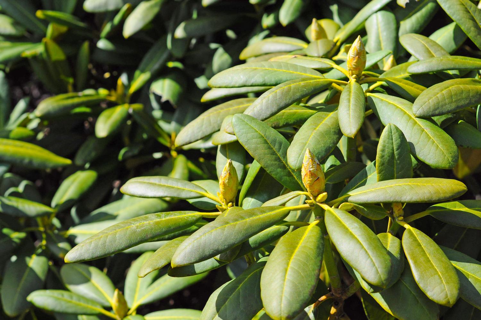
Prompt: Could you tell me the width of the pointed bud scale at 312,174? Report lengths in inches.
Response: 0.6 inches

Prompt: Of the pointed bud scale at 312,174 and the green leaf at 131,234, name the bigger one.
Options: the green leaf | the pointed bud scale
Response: the green leaf

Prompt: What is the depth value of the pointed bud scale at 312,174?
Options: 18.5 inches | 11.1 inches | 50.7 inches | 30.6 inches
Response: 18.5 inches

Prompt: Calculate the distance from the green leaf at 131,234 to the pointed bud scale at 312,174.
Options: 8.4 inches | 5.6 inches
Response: 5.6 inches

